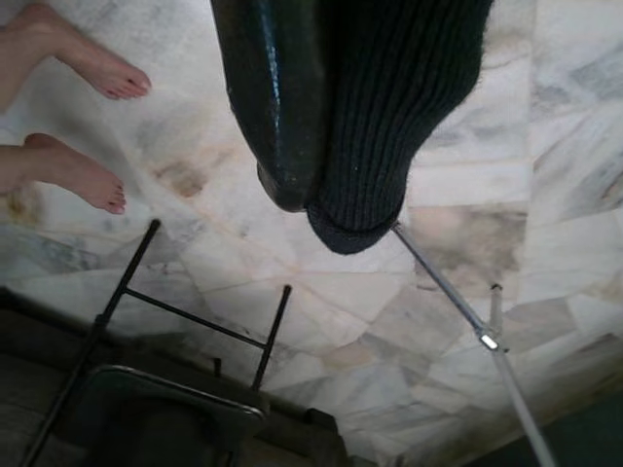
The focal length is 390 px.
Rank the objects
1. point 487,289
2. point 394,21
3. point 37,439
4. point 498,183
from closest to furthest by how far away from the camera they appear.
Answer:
1. point 394,21
2. point 37,439
3. point 498,183
4. point 487,289

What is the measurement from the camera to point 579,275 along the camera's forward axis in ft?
3.813

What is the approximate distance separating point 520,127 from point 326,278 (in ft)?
2.027

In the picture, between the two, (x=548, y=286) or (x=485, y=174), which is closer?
(x=485, y=174)

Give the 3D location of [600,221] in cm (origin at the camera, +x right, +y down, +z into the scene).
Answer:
(77.0, -4.9, 104.4)

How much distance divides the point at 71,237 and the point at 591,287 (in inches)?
59.13

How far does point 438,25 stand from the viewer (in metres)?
0.063

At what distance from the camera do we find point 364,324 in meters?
1.250

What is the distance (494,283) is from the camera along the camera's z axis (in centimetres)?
116.5

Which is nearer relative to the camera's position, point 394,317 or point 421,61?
point 421,61

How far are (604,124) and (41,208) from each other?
1.348 m

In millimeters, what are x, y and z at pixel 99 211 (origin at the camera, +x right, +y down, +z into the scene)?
(-534, -69, 964)

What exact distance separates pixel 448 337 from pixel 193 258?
0.864m

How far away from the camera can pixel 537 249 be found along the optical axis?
109.3 centimetres

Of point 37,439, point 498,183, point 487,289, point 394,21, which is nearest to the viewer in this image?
point 394,21

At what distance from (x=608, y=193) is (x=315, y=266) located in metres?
0.782

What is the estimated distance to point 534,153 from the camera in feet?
3.021

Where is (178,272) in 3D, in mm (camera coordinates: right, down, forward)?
(-378, 93, 1086)

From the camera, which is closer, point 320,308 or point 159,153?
point 159,153

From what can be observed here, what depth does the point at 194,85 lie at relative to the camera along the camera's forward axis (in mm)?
803

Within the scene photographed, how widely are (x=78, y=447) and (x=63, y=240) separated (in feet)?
1.644

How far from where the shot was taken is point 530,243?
42.52 inches

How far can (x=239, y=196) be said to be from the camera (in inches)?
37.65
